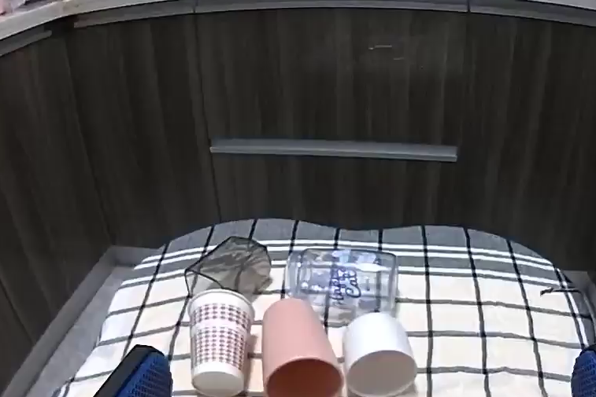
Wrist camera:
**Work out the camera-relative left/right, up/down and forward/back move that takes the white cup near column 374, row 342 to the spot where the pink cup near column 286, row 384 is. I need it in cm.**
left by 8.3, then down by 4.6, then forward by 0.6

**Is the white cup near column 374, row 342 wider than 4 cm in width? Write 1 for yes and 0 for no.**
1

